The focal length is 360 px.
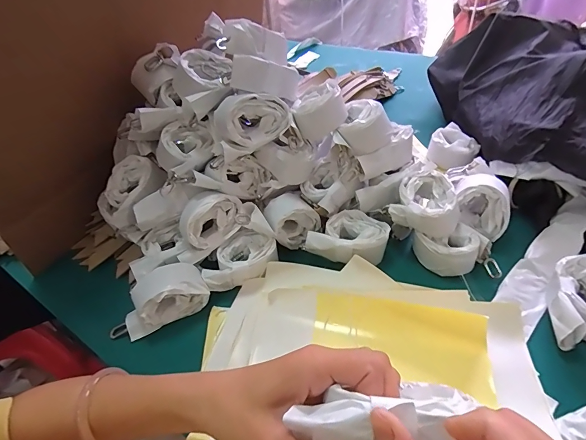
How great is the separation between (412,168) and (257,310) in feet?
1.037

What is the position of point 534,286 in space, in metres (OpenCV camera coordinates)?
(0.327, 0.091, 0.486)

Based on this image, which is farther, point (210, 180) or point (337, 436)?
point (210, 180)

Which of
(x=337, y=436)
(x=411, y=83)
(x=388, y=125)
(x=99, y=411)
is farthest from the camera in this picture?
(x=411, y=83)

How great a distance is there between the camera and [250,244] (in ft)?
1.769

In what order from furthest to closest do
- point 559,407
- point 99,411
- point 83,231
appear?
point 83,231, point 559,407, point 99,411

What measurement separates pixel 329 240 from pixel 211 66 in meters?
0.324

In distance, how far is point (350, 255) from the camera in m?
0.514

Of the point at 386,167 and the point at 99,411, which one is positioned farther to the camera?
the point at 386,167

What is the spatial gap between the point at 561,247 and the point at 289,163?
40.4 cm

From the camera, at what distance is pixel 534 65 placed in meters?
0.675

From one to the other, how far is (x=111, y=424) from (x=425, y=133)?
32.05 inches

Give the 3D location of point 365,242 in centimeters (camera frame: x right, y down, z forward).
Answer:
(10.4, 3.1, 50.9)

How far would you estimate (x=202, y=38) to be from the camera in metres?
0.602

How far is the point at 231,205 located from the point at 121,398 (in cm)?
30.4

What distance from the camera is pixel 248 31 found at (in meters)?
0.477

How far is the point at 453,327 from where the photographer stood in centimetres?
43.4

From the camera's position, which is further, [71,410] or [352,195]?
[352,195]

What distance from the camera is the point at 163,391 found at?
252mm

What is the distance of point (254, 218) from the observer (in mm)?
508

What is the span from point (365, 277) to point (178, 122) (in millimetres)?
360

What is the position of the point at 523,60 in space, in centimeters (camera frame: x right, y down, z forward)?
(44.9, -30.9, 69.7)

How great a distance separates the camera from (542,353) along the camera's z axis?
1.370ft
